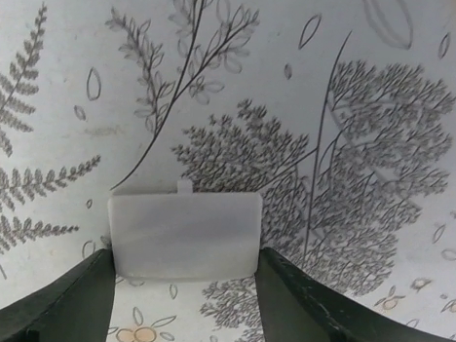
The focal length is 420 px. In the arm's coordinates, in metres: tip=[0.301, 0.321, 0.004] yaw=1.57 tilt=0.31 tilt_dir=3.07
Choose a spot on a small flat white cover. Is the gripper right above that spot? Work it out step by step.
Small flat white cover: at (184, 234)
Spot straight below the gripper: (183, 255)
Gap right in the image ≈ 0.001 m
Gap up in the image ≈ 0.011 m
Image right, in the arm's axes = (cos(yaw), sin(yaw)) = (cos(1.57), sin(1.57)) = (0.001, 1.000)
Image up, in the arm's axes = (-sin(yaw), cos(yaw)) = (-1.000, 0.001)
Move = gap right × image right + gap up × image up = 0.001 × (0.001, 1.000) + 0.011 × (-1.000, 0.001) = (-0.011, 0.001) m
New position = tip + move = (0.301, 0.321) + (-0.011, 0.001) = (0.290, 0.322) m
Length of the move = √((-0.011)² + 0.001²) = 0.011 m
Lined up (within 0.02 m)? 0.011 < 0.02, so yes
